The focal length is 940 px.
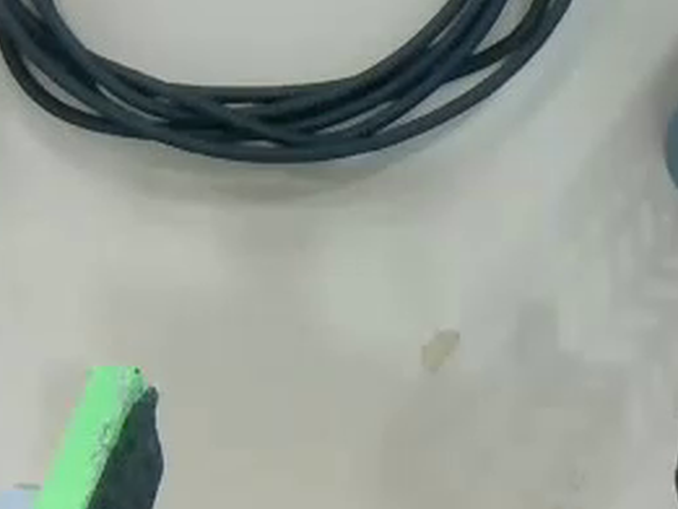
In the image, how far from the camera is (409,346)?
253 mm

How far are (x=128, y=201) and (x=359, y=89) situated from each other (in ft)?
0.223

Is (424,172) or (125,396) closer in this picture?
(125,396)

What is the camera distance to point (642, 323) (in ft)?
0.850

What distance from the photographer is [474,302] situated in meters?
0.255

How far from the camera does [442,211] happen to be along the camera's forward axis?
25.4cm

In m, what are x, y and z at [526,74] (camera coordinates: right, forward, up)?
(0.052, 0.256, 0.050)

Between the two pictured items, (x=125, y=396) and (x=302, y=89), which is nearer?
(x=125, y=396)

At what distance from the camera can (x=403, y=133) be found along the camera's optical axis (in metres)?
0.243

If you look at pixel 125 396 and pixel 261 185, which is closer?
pixel 125 396

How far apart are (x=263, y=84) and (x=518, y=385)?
0.351ft

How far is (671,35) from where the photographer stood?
259mm

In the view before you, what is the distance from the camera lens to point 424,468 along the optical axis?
0.833 ft

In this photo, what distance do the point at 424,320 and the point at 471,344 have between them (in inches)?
0.57

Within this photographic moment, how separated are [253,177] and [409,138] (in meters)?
0.043

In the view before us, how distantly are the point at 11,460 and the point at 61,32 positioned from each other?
11.4 centimetres

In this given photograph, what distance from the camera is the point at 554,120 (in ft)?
0.842

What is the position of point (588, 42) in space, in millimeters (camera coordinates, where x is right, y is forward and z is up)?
(70, 257, 60)

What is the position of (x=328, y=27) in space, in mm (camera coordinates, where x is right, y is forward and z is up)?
(-4, 251, 61)

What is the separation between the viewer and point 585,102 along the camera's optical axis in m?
0.257

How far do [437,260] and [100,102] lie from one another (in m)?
0.098
